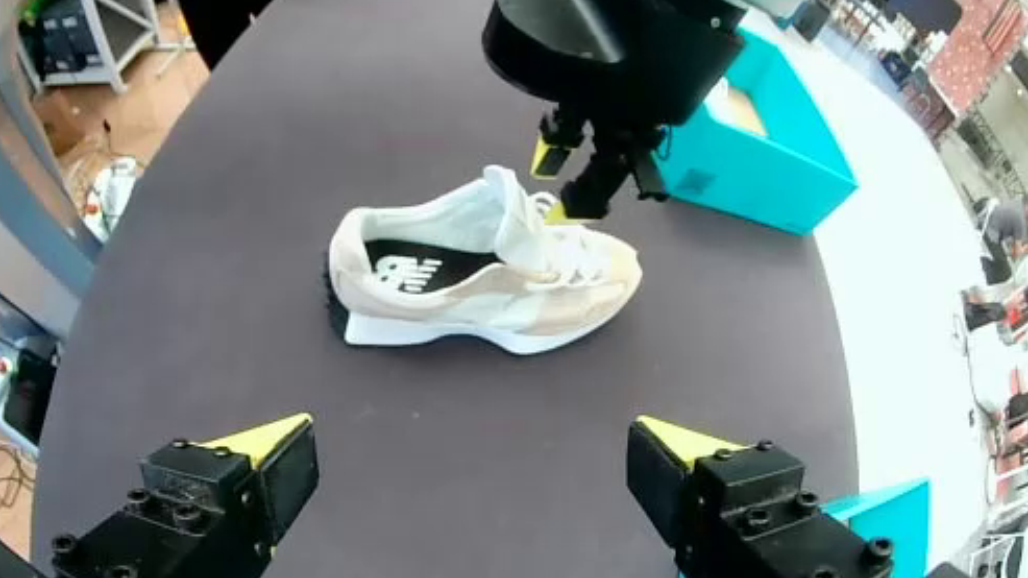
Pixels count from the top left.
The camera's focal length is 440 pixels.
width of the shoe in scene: 13.9 cm
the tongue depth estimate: 33.0 cm
